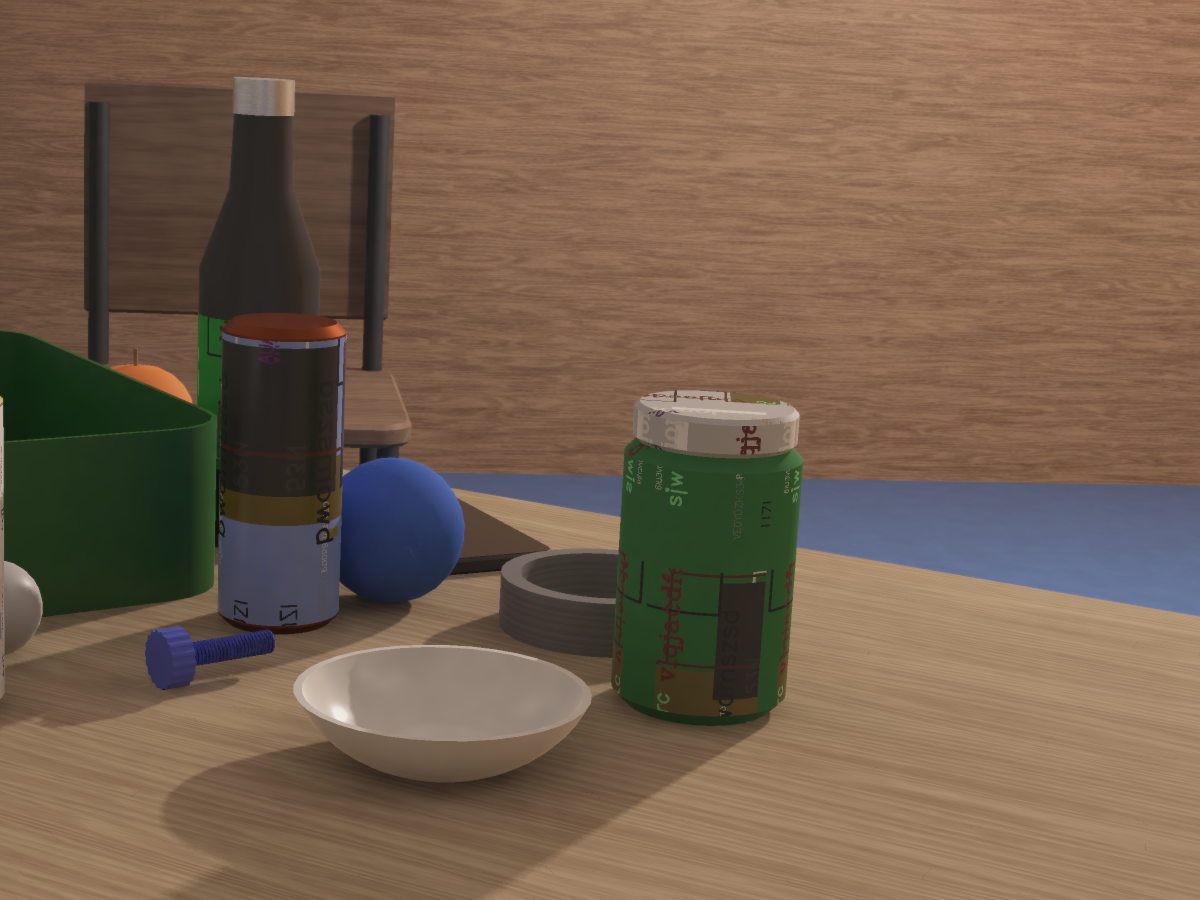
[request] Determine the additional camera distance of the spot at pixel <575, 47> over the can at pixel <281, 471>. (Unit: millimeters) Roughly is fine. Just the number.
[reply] 3378
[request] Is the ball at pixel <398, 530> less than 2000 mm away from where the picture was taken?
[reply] Yes.
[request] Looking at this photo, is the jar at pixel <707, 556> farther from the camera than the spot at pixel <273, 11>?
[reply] No.
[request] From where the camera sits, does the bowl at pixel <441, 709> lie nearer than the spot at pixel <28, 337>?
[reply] Yes.
